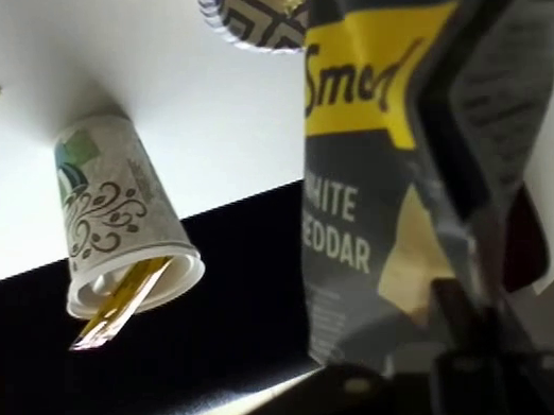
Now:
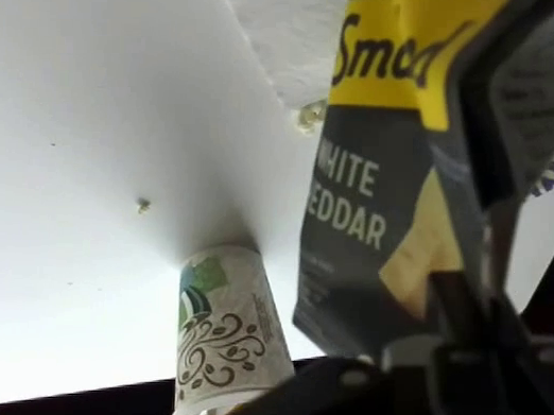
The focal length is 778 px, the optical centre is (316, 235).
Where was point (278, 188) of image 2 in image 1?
[130, 52]
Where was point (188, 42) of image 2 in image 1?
out of view
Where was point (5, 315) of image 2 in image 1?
out of view
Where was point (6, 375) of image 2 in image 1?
out of view
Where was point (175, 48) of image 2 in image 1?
out of view
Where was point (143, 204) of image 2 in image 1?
out of view
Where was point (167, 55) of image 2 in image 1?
out of view
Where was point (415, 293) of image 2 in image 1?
moved
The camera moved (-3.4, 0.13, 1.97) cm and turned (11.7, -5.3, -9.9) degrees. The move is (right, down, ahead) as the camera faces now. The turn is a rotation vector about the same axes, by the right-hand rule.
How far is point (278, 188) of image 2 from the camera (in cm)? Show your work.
Same point in image 1: (130, 52)
Lens distortion: small
Without the rotation = (130, 52) rotated by (-11.7, 5.3, 9.9) degrees = (228, 193)
Shift in x = 228 − 278 = -50 px
Pixels from centre = 228 − 316 = -88 px
Depth = (focal length × move right − pixels from centre × move ahead) ÷ shift = (778 × (-3.4) − (-88) × 1.97) ÷ (-50) = (-2645.2 − (-173.36)) ÷ (-50) = -2471.84 ÷ (-50) = 49.4 cm
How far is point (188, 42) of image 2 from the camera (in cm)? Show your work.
Same point in image 1: out of view, so can't triangulate
Depth by eye ≈ 38.1 cm
